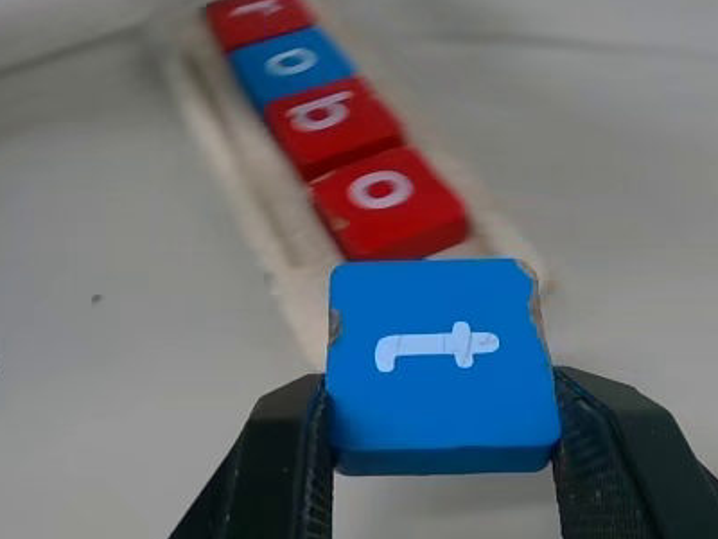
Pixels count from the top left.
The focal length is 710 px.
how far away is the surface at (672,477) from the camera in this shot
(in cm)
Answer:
6.7 centimeters
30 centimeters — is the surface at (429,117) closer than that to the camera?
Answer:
yep
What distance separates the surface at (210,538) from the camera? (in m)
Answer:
0.066 meters
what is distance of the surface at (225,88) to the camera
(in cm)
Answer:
22.5 centimeters
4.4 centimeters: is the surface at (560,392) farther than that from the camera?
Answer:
yep
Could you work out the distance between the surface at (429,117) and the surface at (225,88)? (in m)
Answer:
0.064 meters
